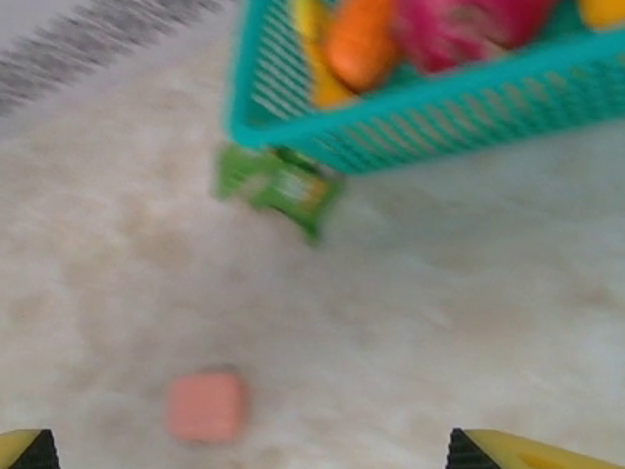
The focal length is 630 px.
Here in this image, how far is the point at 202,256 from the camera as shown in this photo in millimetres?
503

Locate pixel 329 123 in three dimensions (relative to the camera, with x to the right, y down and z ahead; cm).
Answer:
(0.9, -6.2, 34.9)

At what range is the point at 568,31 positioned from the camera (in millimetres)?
406

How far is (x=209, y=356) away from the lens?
1.485 feet

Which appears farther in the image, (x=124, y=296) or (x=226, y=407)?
(x=124, y=296)

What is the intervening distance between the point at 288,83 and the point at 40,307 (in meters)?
0.335

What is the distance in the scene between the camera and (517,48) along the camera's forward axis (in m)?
0.387

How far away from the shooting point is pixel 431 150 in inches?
16.29

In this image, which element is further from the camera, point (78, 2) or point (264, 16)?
point (78, 2)

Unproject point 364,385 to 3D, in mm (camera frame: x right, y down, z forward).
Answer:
(31, 91, 383)

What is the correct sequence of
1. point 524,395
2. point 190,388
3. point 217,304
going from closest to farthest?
point 524,395, point 190,388, point 217,304

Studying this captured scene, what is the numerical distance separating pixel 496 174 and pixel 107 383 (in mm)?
333

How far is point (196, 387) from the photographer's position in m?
0.418

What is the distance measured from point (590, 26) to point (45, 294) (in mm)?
506

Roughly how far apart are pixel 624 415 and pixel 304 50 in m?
0.301

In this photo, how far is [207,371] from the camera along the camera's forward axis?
1.467ft

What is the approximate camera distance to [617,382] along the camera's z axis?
319 mm

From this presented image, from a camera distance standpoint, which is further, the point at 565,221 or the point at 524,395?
the point at 565,221

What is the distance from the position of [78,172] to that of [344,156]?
0.368 m

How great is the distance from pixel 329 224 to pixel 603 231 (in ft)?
0.574

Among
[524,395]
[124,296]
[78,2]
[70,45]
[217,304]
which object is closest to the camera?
[524,395]

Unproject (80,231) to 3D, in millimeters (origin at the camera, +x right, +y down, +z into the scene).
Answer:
(-234, -3, 610)

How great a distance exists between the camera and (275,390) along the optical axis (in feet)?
1.347
